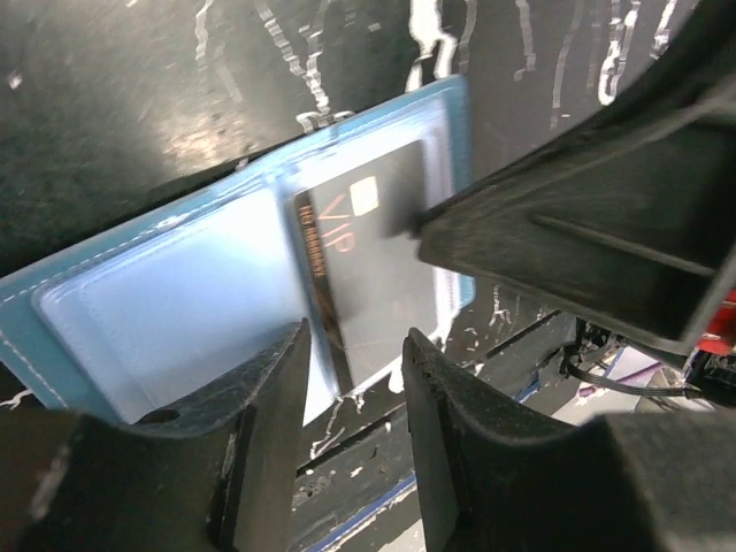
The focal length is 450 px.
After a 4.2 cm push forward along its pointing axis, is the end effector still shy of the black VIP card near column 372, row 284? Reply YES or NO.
NO
